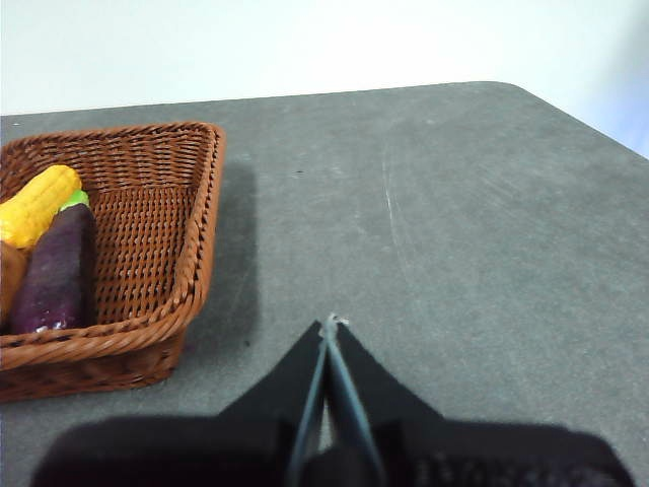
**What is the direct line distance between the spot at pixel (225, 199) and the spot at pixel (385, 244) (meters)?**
My estimate is 0.167 m.

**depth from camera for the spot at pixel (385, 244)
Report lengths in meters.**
Roughly 0.374 m.

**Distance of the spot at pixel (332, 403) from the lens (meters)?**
Close to 0.110 m.

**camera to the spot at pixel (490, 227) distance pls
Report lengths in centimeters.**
Depth: 39.1 cm.

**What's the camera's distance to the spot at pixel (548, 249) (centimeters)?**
Looks like 36.4 cm.

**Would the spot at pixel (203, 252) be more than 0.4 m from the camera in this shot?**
no

